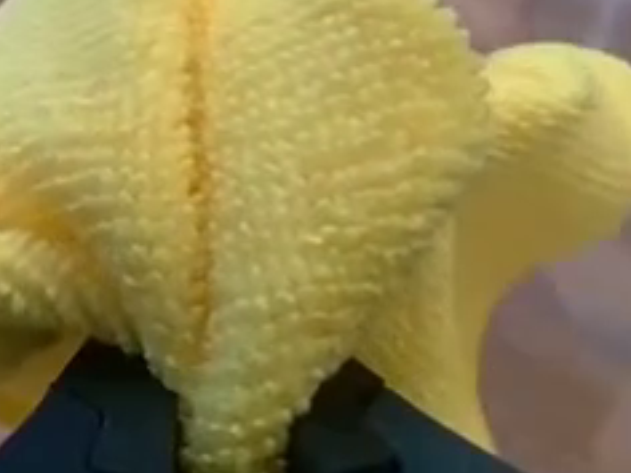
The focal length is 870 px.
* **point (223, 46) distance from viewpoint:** 94 millimeters
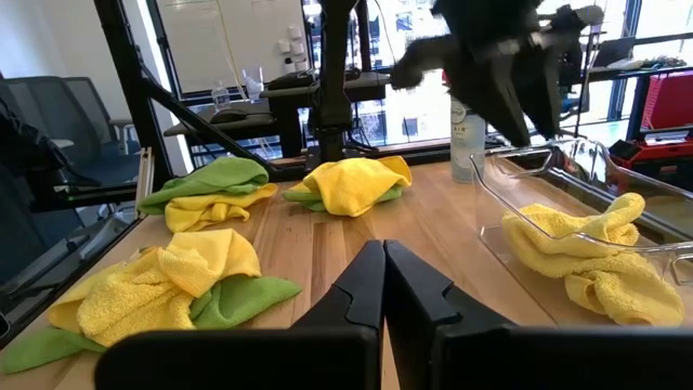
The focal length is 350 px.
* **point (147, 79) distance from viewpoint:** 660 millimeters
